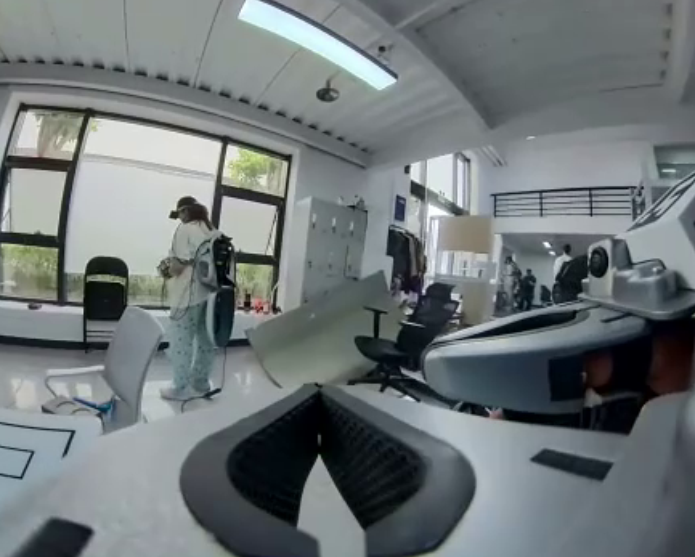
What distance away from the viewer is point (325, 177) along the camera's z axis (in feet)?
10.721

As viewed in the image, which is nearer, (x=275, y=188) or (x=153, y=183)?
(x=153, y=183)

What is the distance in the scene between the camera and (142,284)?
2.148 m

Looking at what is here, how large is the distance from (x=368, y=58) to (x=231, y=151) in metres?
2.113

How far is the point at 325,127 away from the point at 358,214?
4.131ft

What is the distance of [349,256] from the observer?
3099 millimetres

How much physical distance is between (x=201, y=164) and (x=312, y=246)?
172.1 centimetres

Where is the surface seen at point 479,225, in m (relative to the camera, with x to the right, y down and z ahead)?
(2.294, -0.890, 3.943)

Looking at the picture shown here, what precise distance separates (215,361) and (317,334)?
1.092 meters

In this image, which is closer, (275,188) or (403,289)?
(275,188)

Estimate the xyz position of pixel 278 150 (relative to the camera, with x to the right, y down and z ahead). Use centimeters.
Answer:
(-91.7, -176.9, 296.0)

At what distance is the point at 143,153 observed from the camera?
1968 mm

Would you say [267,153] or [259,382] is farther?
[267,153]

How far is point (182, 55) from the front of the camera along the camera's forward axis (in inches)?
53.38

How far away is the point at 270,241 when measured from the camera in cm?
317.4

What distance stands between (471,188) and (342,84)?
6.400 meters

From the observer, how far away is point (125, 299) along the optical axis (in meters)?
1.776

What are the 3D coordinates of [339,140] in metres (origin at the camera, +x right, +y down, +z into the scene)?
(-0.080, -2.004, 3.201)

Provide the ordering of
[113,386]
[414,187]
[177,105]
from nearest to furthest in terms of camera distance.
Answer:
[113,386], [177,105], [414,187]

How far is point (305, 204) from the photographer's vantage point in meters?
2.720

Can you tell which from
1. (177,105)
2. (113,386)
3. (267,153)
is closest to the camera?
(113,386)

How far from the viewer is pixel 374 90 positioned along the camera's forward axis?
2072 millimetres

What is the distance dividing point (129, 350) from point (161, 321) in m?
1.832
